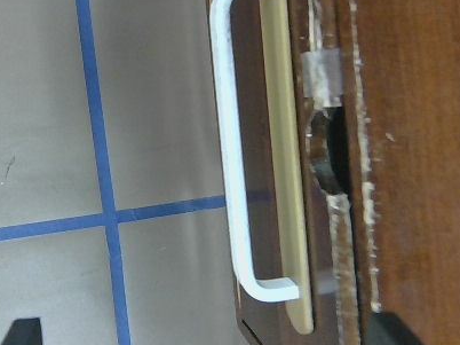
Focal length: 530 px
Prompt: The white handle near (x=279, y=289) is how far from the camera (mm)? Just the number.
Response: 274

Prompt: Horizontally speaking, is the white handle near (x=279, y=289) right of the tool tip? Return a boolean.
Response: true

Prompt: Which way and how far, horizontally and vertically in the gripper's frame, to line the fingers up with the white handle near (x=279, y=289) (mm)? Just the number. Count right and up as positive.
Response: (48, -34)

